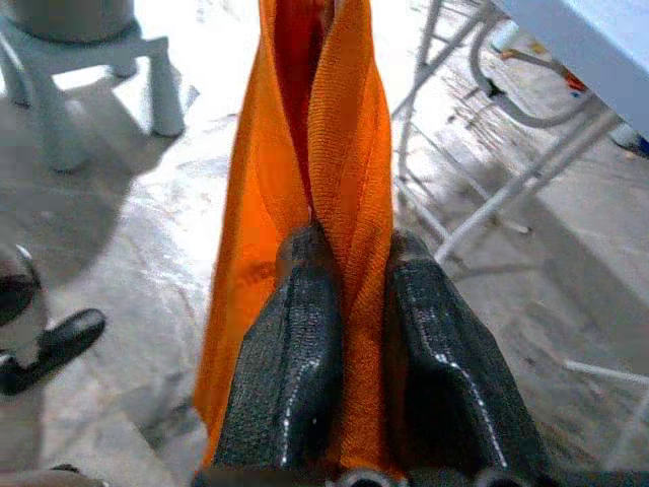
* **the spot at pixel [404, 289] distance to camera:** 7 centimetres
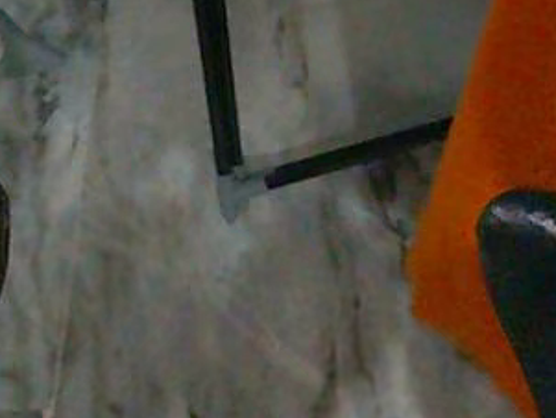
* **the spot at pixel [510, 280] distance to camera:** 10 centimetres
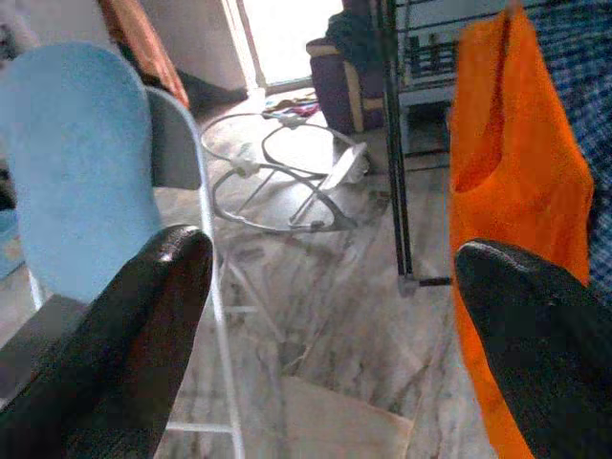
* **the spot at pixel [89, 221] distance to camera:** 67 centimetres
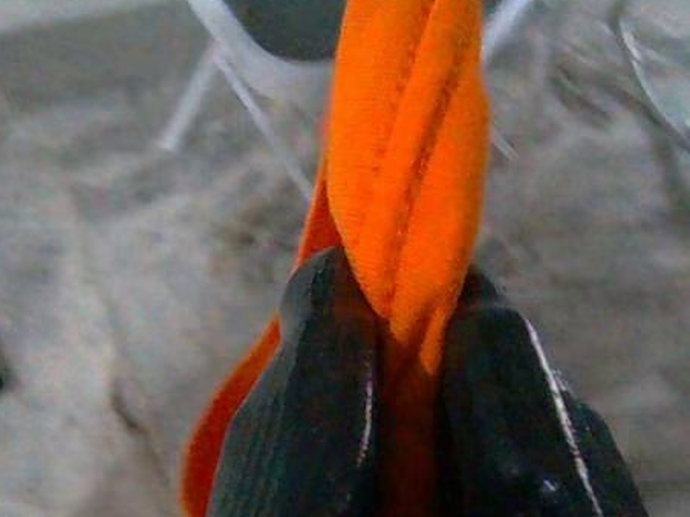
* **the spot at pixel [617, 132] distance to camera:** 120 centimetres
